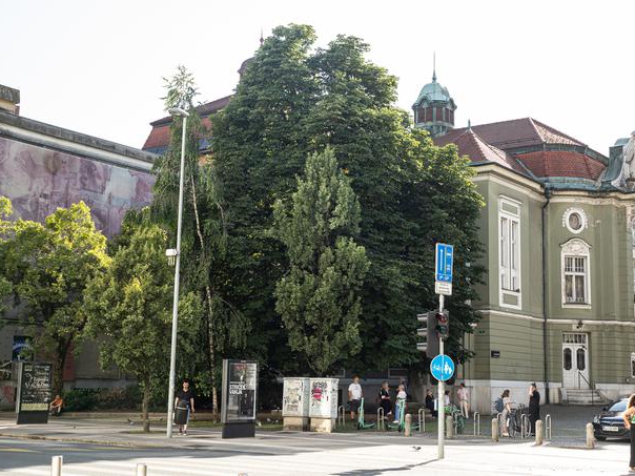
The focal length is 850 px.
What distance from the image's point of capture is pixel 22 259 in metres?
36.8

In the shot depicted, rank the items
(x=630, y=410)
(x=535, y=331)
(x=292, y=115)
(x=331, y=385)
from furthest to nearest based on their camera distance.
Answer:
(x=535, y=331)
(x=292, y=115)
(x=331, y=385)
(x=630, y=410)

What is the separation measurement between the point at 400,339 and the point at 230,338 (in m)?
6.29

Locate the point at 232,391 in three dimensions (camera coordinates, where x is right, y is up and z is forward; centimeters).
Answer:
(-248, -449, 2475)

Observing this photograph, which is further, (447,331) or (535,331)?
(535,331)

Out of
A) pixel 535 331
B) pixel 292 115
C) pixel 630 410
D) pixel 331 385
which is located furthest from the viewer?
pixel 535 331

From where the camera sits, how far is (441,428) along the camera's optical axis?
732 inches

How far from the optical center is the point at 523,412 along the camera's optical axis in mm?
29382

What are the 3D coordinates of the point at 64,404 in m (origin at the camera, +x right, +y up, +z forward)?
(-11.51, -7.56, 38.51)

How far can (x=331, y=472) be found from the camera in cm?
1545

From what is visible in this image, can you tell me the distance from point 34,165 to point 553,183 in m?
28.1

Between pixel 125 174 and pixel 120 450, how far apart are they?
97.1 feet

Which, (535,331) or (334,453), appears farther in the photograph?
(535,331)

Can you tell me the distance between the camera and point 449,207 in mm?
35306

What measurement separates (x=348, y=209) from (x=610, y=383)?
2396 cm

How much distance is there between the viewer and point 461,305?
35243 mm

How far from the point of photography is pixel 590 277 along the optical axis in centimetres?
4723

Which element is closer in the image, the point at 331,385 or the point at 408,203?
the point at 331,385

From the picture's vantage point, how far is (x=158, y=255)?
27460 mm

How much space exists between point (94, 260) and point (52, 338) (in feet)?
12.9

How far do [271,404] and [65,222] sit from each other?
12159mm

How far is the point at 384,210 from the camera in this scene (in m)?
33.8

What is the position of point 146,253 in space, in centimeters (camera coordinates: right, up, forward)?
(-547, -50, 2707)
